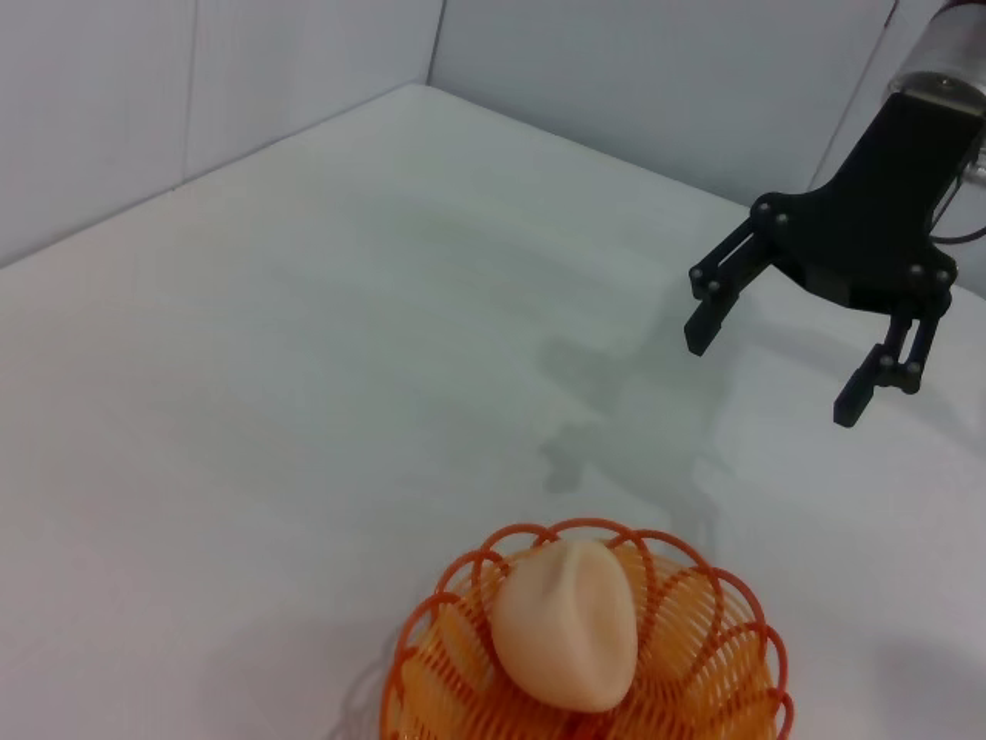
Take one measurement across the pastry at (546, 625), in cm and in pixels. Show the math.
Real size ≈ 5.3 cm
Endpoints: (490, 625), (637, 625)
Size in pixels = 637 - 490 = 147 px
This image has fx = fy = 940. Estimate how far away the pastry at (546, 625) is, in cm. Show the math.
Depth = focal length × real size / size in pixels = 940 × 5.3 / 147 = 33.9 cm
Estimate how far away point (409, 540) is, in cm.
42.5
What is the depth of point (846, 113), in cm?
81.3
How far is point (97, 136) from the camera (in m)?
0.53
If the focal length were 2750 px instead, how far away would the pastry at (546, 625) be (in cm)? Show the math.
Depth = focal length × real size / size in pixels = 2750 × 5.3 / 147 = 99.1 cm
